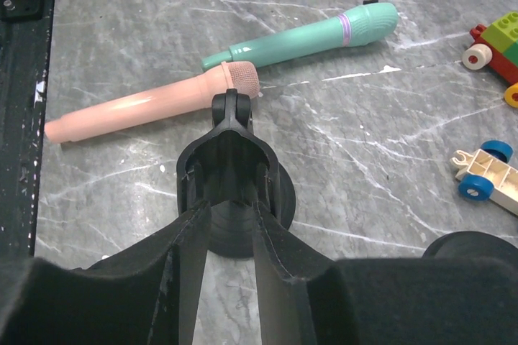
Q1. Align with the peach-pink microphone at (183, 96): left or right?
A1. left

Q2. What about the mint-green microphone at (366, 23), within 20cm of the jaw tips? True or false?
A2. false

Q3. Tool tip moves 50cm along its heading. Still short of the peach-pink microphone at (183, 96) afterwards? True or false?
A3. false

